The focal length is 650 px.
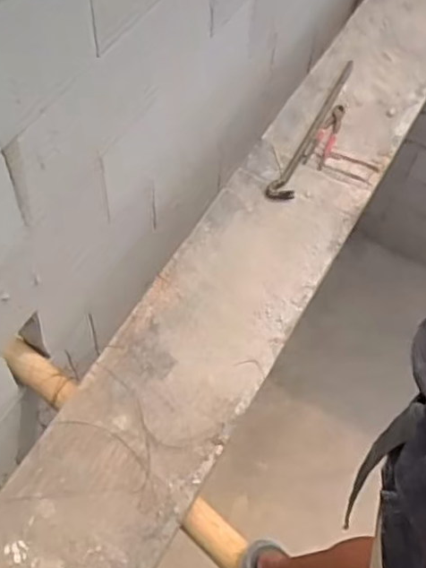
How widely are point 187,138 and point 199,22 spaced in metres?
0.381

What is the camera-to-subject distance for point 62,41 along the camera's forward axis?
988 millimetres

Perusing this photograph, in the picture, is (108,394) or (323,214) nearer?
(108,394)

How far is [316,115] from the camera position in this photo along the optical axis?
1.756 m

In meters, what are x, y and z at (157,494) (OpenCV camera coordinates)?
(-0.104, 0.394, 1.207)

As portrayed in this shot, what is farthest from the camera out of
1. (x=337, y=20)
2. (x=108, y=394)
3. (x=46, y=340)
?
(x=337, y=20)

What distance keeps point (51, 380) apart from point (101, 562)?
415 millimetres

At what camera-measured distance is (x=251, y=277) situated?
1488 millimetres

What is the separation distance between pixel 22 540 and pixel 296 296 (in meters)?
0.747

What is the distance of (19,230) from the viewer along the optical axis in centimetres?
113.2

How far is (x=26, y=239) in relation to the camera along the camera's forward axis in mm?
1170

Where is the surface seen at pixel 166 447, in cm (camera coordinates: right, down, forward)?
(-8.9, 30.9, 122.5)

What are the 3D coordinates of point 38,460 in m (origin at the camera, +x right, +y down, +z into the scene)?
(-0.329, 0.331, 1.223)

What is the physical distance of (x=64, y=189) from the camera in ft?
3.949

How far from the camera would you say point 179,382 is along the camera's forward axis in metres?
1.331

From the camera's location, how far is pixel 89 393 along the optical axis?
1296 millimetres

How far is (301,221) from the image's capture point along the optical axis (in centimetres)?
157.5

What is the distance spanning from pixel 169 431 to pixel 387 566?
87.6 centimetres

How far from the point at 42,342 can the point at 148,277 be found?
40.7 centimetres

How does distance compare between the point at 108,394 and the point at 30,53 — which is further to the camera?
the point at 108,394

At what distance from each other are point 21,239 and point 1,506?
0.496 meters

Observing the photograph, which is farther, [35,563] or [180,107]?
[180,107]

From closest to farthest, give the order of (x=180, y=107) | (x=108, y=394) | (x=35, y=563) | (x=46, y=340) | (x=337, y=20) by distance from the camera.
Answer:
(x=35, y=563) → (x=108, y=394) → (x=46, y=340) → (x=180, y=107) → (x=337, y=20)
